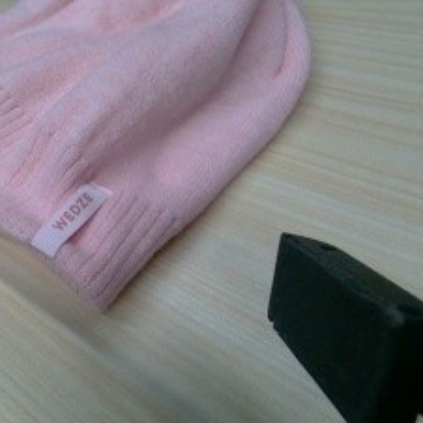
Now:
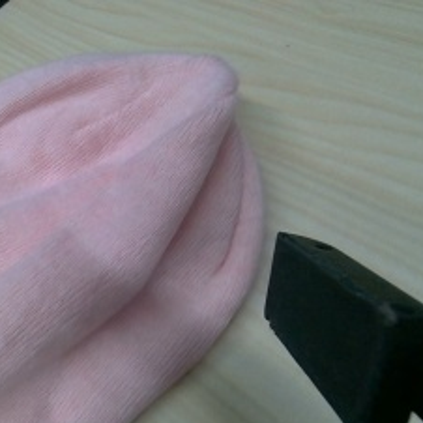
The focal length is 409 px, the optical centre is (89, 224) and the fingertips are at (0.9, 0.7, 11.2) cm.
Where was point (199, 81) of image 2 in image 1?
out of view
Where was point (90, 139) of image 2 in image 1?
[150, 2]
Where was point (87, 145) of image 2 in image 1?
[147, 7]
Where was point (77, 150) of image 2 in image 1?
[139, 11]
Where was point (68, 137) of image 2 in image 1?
[131, 2]
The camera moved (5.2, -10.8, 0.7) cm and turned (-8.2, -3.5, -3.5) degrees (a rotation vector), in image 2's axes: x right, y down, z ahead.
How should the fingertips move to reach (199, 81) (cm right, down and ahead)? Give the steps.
In image 1: out of view, so can't triangulate
Depth ≈ 17.6 cm
Right of the camera = (x − centre x) × depth ÷ focal length = (199 − 89) × 17.6 ÷ 409 = 4.7 cm
Down from the camera = (y − centre y) × depth ÷ focal length = (81 − 224) × 17.6 ÷ 409 = -6.2 cm
From the fingertips = (right, down, depth) − fingertips = (4.7, -6.2, 17.6) − (0.9, 0.7, 11.2) = (3.8, -6.9, 6.4) cm
If I closed now, would that point be between the fingertips? no
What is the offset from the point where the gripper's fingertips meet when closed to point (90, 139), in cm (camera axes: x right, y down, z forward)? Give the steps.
In image 1: (150, 2)
Lens distortion: small
Without the rotation = (150, 2) rotated by (8.2, 3.5, 3.5) degrees = (200, -79)
Parallax in y = -79 − 139 = -218 px
Pixels from centre = -79 − 224 = -303 px
Depth = (focal length × move down − pixels from centre × move ahead) ÷ parallax = (409 × (-10.8) − (-303) × 0.7) ÷ (-218) = (-4417.2 − (-212.1)) ÷ (-218) = -4205.1 ÷ (-218) = 19.3 cm
Right of the camera = (x − centre x) × depth ÷ focal length = (90 − 89) × 19.3 ÷ 409 = 0.0 cm
Down from the camera = (y − centre y) × depth ÷ focal length = (139 − 224) × 19.3 ÷ 409 = -4.0 cm
From the fingertips = (right, down, depth) − fingertips = (0.0, -4.0, 19.3) − (0.9, 0.7, 11.2) = (-0.9, -4.7, 8.1) cm
If I closed now, would that point be between the fingertips? no
